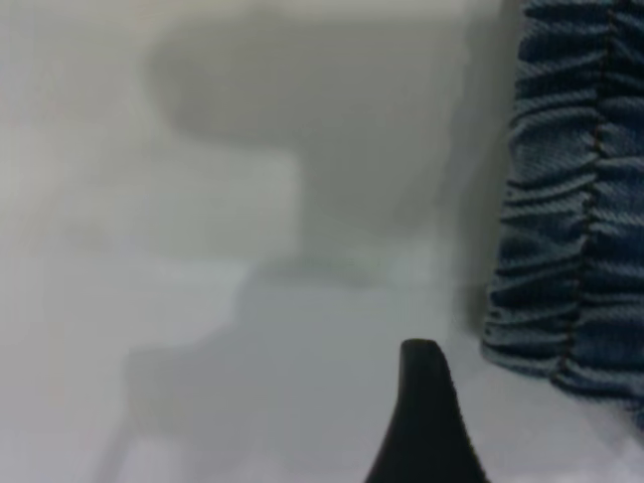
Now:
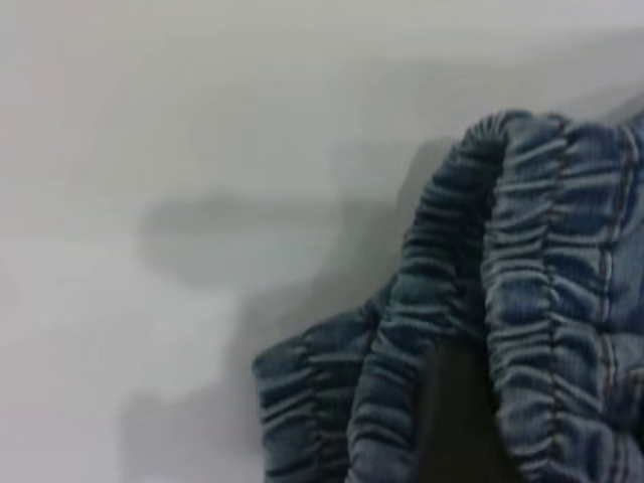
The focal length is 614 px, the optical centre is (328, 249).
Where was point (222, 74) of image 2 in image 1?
out of view
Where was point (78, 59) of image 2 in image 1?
out of view
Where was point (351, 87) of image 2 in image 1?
out of view
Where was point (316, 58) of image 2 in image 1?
out of view
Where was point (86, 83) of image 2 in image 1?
out of view
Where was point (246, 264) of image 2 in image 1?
out of view
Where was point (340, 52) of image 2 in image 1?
out of view
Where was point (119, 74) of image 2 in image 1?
out of view
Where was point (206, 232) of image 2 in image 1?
out of view
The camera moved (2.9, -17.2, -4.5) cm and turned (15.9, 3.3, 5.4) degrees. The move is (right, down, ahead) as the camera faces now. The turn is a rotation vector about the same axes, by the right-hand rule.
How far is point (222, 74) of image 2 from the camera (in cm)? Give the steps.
Same point in image 1: out of view, so can't triangulate
Depth ≈ 20.9 cm
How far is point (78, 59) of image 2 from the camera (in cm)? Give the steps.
Same point in image 1: out of view, so can't triangulate
Depth ≈ 20.4 cm
